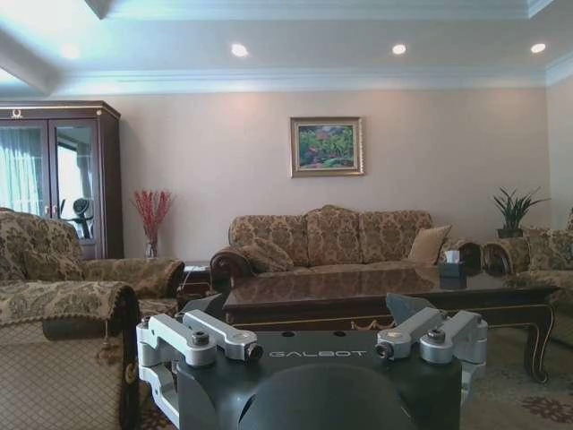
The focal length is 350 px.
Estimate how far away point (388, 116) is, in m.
3.766
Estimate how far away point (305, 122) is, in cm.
369.4
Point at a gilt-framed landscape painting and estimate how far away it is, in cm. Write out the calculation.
Position in the image: (327, 146)
Endpoints: (291, 147), (362, 146)
Size in pixels = sqrt((362 - 291)^2 + (147 - 146)^2) = 71 px
Physical size ≈ 74.8 cm
Distance = focal length * physical size / size in pixels = 350 * 74.8 / 71 = 368.7 cm
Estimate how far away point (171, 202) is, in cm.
358.2
